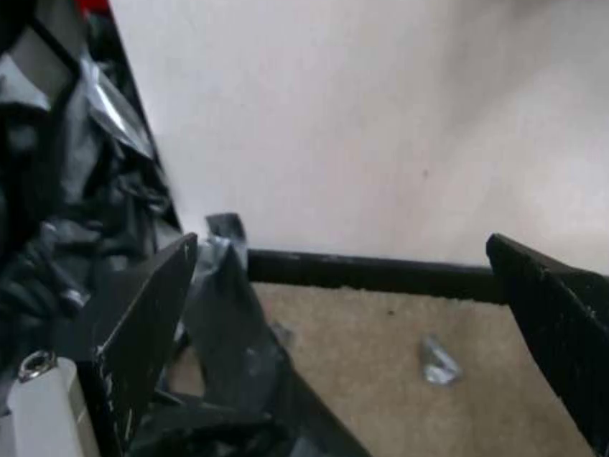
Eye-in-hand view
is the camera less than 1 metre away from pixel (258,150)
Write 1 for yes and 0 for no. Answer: 1
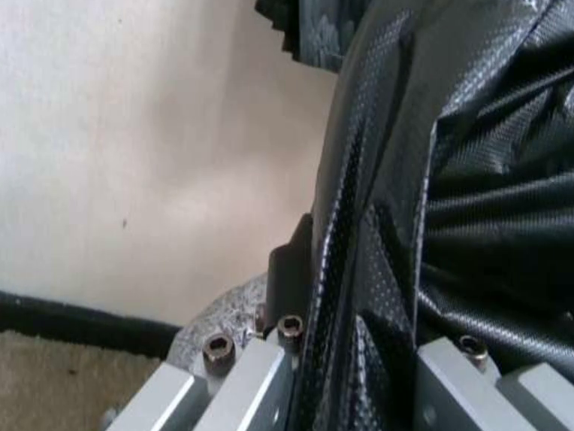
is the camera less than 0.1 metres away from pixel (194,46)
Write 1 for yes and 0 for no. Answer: 0
